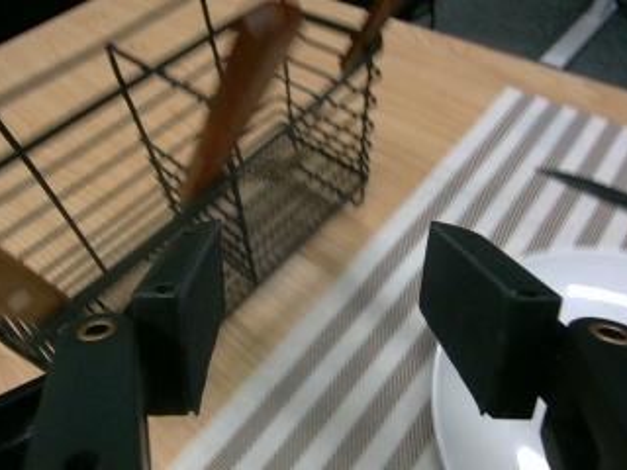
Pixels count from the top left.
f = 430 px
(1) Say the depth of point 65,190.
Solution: 13.1 inches
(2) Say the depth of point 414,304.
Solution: 10.5 inches
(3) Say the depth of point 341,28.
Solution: 8.6 inches
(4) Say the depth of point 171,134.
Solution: 14.5 inches
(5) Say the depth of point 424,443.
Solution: 8.7 inches
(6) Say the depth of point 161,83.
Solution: 16.4 inches
